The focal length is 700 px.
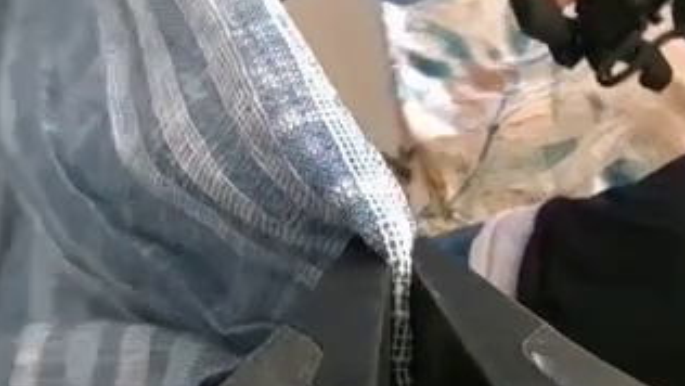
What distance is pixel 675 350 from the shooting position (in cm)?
58.6

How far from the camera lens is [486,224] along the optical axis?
0.867 m

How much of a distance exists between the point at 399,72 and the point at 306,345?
2748 millimetres

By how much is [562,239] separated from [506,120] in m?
1.833

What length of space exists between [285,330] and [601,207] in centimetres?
71.3

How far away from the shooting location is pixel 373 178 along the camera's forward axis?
0.348 feet

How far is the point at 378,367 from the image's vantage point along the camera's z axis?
0.068 m

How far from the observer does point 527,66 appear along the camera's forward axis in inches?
99.42

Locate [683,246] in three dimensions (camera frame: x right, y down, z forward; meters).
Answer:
(0.297, 0.046, 0.619)

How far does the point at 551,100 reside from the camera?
2424 millimetres

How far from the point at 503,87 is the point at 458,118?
0.198 metres

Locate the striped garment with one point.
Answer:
[319, 157]

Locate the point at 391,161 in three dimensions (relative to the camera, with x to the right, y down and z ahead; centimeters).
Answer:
(16.7, -11.2, 243.6)

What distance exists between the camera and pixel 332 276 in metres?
0.090

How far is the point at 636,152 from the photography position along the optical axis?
220.3 cm
